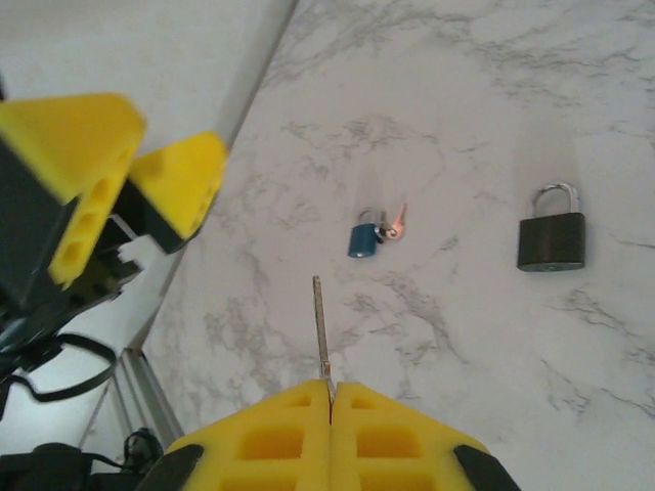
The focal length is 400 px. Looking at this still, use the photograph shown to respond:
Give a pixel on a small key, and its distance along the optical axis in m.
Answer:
[394,224], 0.313 m

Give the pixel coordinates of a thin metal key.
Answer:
[319, 327]

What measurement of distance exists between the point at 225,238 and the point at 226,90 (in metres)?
0.31

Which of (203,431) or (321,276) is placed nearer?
(203,431)

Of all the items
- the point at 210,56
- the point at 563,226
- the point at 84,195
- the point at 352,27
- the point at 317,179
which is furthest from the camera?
the point at 210,56

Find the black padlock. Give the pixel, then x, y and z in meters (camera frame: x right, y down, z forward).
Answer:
(552, 238), at (0.116, -0.005, 0.207)

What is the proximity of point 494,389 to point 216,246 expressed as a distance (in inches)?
16.57

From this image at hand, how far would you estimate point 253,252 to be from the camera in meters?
0.47

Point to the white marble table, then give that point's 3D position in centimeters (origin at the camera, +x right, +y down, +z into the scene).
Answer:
(491, 102), at (11.7, -10.4, 28.5)

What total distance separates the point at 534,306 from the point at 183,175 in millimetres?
209

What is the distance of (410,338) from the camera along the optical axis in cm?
26.6

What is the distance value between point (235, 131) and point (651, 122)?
63.3 cm

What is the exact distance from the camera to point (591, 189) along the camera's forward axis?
21.4 centimetres

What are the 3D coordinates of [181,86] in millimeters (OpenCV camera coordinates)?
(-237, -265, 653)

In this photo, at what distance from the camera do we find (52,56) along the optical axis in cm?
54.7

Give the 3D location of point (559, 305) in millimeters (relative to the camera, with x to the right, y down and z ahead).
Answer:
(119, 29, 205)

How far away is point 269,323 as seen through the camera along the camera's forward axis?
1.283ft

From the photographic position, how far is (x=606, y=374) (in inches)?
7.12

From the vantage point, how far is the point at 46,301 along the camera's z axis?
0.13 m

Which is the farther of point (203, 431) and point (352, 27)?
point (352, 27)

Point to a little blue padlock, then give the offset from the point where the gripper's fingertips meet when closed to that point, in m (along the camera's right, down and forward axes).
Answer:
(360,240), offset (0.026, -0.042, 0.227)

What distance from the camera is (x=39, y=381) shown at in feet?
2.03
